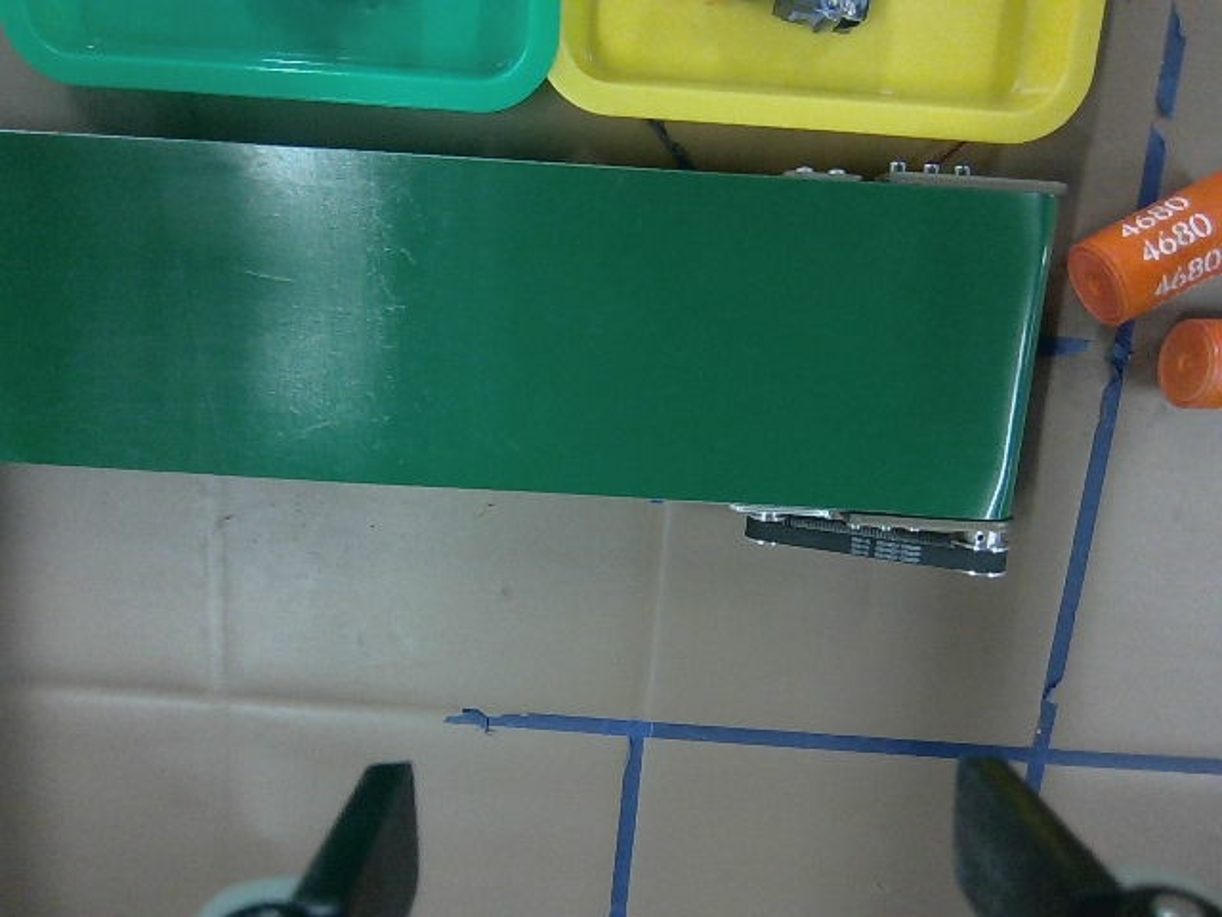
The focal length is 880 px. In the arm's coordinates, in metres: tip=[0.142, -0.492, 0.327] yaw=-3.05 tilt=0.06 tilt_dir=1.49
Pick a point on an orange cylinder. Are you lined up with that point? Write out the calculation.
Orange cylinder: pixel (1152, 256)
Where the gripper would land: (648, 496)
Error right in the picture ≈ 0.244 m
Error up in the picture ≈ 0.108 m
Picture right, in the arm's axes = (cos(yaw), sin(yaw)) = (cos(-3.05), sin(-3.05)) = (-0.996, -0.091)
Picture up, in the arm's axes = (-sin(yaw), cos(yaw)) = (0.091, -0.996)
Move = error right × picture right + error up × picture up = 0.244 × (-0.996, -0.091) + 0.108 × (0.091, -0.996) = (-0.233, -0.130) m
Goal = tip + move = (0.142, -0.492) + (-0.233, -0.130) = (-0.091, -0.622) m
Length of the move = √((-0.233)² + (-0.130)²) = 0.267 m
Lined up (within 0.02 m)? 0.267 ≥ 0.02, so no
